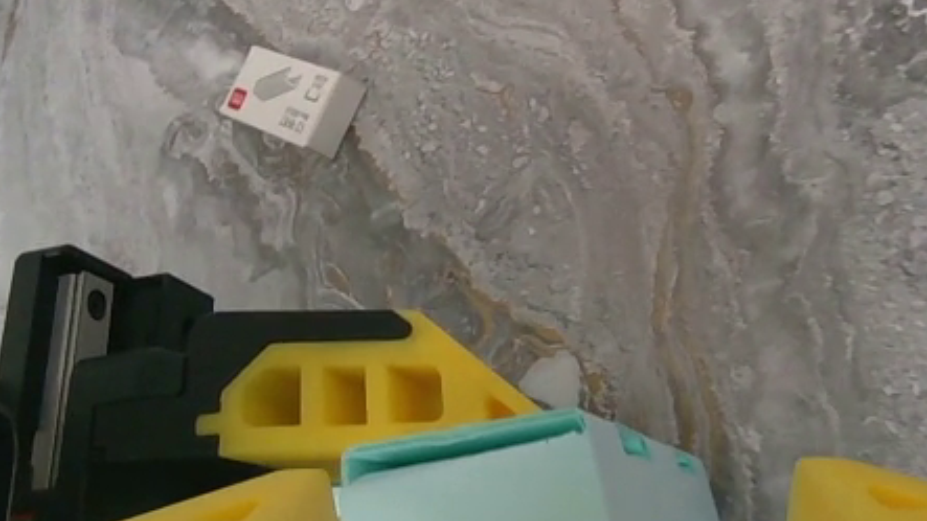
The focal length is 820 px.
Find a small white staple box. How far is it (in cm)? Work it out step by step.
Location: (291, 99)
Endpoints: (277, 137), (307, 63)
Size in pixels = √((307 − 277)² + (137 − 63)²) = 80 px
Real size ≈ 2.9 cm
Distance from the camera = focal length × real size / size in pixels = 820 × 2.9 / 80 = 29.7 cm
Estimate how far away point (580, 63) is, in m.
0.264
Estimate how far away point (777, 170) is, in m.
0.222
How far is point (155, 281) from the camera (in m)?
0.177
